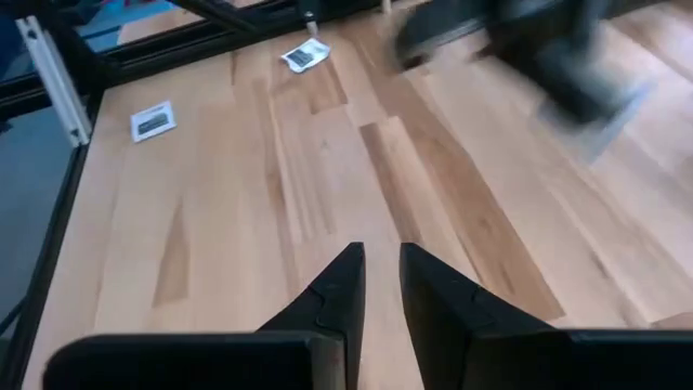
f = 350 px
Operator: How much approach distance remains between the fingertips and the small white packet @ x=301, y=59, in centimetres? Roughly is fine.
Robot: Around 38 cm
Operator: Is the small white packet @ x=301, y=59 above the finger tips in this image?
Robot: Yes
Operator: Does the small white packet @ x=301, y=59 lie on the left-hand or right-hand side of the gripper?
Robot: Left
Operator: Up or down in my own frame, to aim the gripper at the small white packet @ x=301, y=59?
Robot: Up
